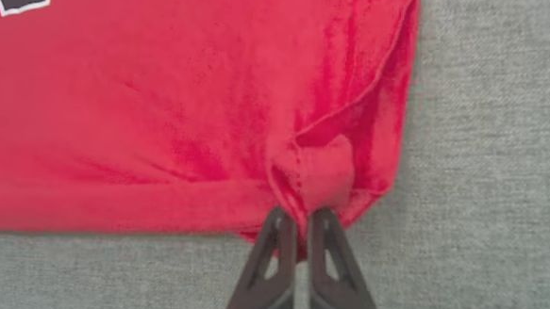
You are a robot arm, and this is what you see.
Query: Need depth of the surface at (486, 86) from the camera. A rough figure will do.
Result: roughly 12 centimeters
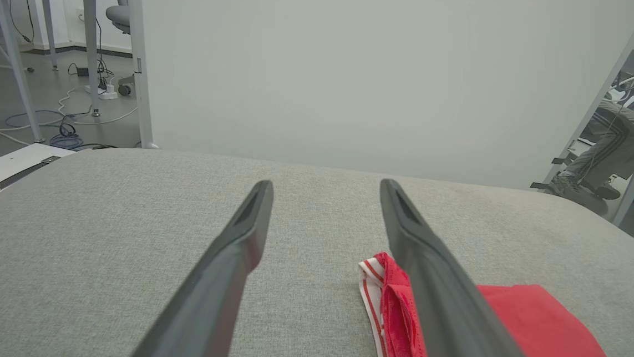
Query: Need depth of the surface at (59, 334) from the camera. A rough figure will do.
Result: roughly 19 centimeters
